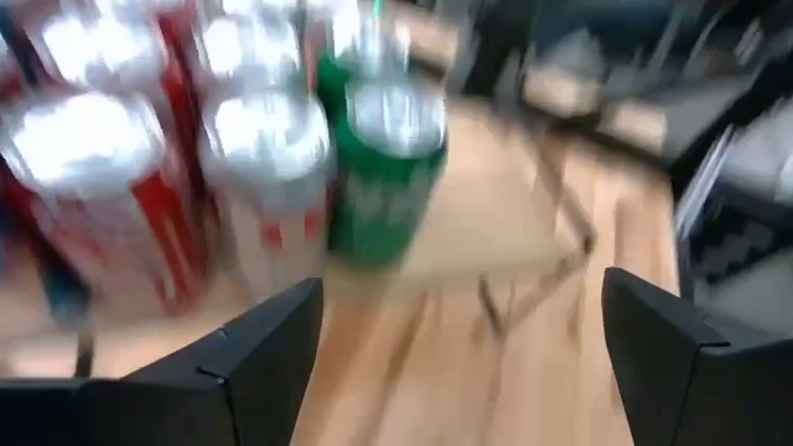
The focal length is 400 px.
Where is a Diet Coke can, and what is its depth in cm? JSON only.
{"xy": [97, 181], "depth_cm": 15.2}
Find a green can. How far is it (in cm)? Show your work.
Pixel: (367, 48)
Endpoints: (317, 66), (407, 66)
Size in the image = 407 - 317 = 90 px
Real size ~ 5.4 cm
Depth = focal length * real size / size in the image = 400 * 5.4 / 90 = 24.0 cm
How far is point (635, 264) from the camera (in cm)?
56.4
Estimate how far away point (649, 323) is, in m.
0.080
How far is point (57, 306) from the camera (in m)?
0.211
